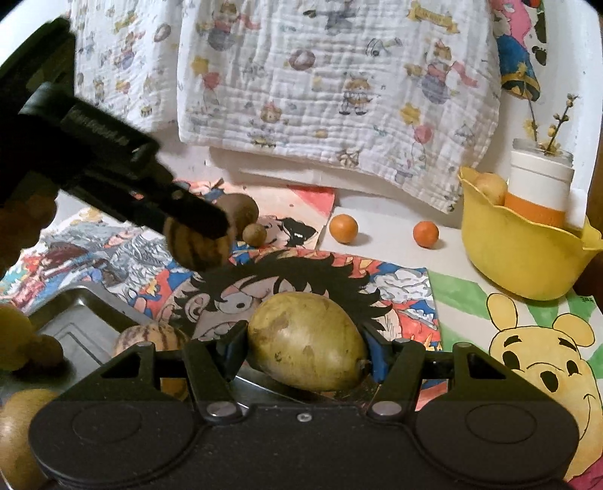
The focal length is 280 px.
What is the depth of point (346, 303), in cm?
24.5
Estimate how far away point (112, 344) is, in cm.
17.9
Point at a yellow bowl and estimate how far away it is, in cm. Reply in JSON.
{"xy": [534, 261], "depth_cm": 20.9}
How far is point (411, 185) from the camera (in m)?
0.366
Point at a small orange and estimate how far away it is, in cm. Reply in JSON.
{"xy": [342, 227], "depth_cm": 33.1}
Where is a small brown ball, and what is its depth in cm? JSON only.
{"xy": [254, 233], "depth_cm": 31.3}
